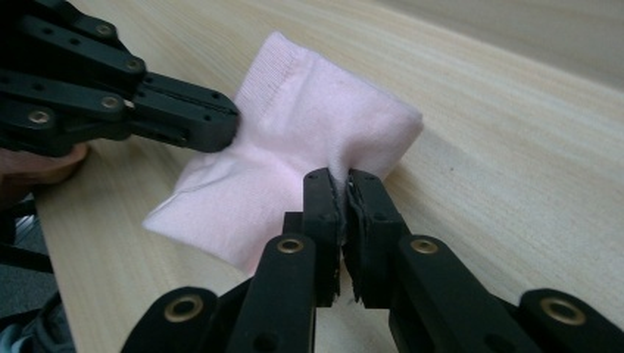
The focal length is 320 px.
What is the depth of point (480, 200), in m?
0.113
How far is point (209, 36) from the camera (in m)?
0.214
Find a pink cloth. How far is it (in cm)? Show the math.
Location: (321, 121)
Opposite edges: (226, 260), (352, 73)
Apparent span = √((352 − 226)² + (260 − 73)²) = 225 px
True span ≈ 6.5 cm
Distance = focal length × true span ÷ apparent span = 320 × 6.5 ÷ 225 = 9.2 cm
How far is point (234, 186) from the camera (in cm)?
10.0
